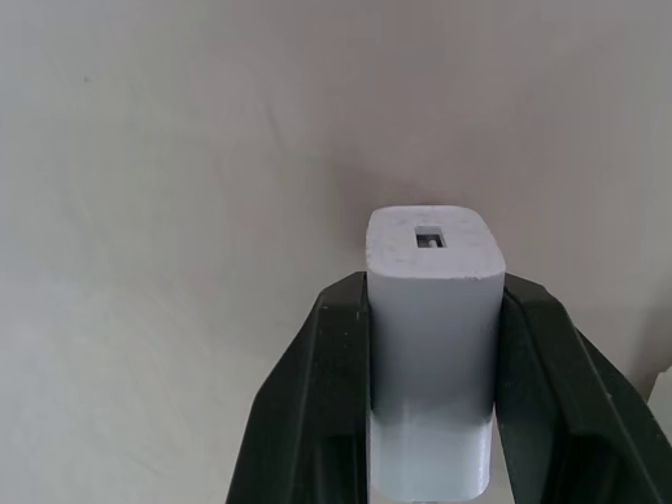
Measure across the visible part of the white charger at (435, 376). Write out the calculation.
Physical size ≈ 5.4 cm
Edge pixels: (435, 207), (435, 502)
Size in pixels = 502 − 207 = 295 px
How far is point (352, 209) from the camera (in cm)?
10.6
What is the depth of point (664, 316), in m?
0.122
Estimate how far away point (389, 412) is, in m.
0.086
